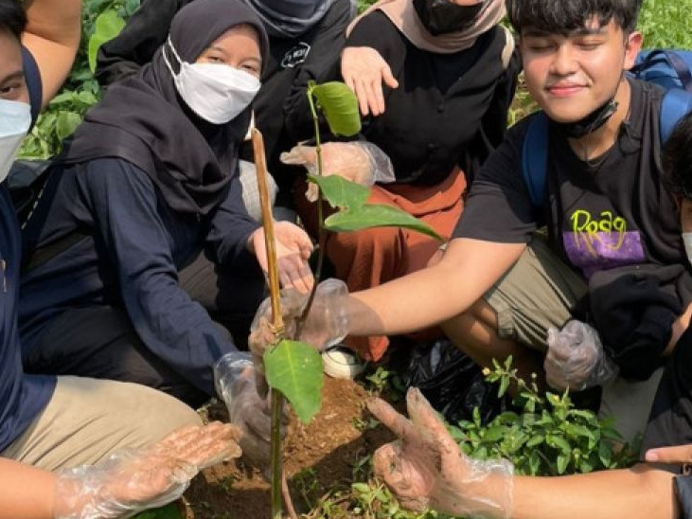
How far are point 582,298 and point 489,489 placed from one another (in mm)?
1129

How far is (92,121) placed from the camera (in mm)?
2910

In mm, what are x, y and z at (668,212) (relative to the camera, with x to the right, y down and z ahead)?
(861, -125, 2842)

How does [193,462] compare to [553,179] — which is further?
[553,179]

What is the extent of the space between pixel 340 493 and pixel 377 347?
542 mm

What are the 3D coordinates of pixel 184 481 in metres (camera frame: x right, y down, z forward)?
(-0.33, 0.46, 2.24)

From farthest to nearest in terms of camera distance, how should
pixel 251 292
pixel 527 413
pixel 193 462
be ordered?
pixel 251 292 → pixel 527 413 → pixel 193 462

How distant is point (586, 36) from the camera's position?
2685 millimetres

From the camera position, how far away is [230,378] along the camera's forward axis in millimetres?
2565

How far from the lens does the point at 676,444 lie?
2.29m

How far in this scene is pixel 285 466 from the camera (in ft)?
10.1

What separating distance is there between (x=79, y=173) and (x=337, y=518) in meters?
1.14

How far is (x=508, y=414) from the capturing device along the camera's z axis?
9.13 ft

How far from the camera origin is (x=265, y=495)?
2.99 m

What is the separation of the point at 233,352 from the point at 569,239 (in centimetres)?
98

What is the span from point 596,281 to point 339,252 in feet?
2.82

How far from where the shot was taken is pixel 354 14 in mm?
3885

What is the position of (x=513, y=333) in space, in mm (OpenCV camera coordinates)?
(487, 216, 3117)

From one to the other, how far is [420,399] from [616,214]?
107cm

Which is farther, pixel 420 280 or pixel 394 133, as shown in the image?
pixel 394 133

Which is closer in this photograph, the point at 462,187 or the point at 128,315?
the point at 128,315

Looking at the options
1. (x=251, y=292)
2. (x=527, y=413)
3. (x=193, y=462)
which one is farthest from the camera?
(x=251, y=292)

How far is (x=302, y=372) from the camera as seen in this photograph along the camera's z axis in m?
1.85
